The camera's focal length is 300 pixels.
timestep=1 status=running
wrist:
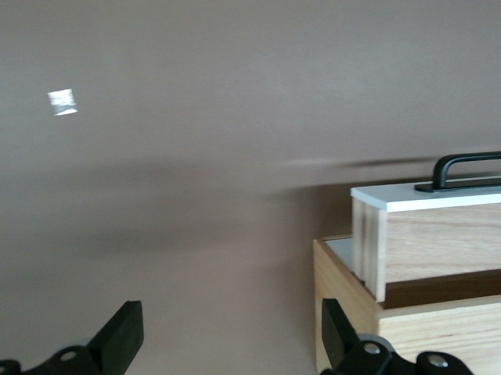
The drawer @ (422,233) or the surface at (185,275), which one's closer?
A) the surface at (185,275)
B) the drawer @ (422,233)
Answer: B
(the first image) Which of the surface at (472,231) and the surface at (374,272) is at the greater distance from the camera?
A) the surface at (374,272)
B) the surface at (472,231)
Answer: B
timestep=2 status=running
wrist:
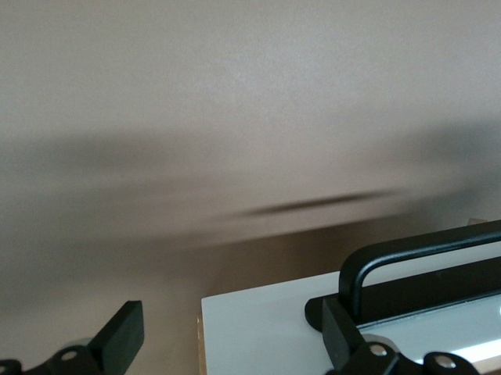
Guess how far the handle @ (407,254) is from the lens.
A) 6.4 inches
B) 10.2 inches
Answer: A
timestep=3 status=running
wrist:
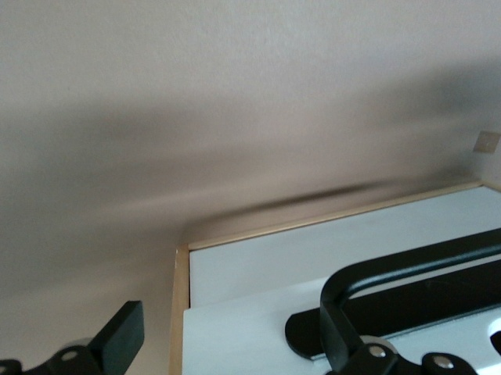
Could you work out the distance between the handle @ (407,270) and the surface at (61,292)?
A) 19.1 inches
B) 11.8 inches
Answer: B
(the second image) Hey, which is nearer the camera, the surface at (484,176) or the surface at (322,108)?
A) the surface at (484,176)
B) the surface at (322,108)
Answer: B
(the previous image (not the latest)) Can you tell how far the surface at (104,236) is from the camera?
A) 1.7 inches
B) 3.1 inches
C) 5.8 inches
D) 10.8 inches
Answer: D
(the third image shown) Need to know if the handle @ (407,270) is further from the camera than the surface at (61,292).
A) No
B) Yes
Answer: A
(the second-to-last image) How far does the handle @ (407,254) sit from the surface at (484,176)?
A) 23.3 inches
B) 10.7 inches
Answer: B
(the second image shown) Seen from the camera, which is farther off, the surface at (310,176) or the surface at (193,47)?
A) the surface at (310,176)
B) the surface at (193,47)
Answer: A
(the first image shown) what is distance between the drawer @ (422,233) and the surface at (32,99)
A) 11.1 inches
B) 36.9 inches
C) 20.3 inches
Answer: C
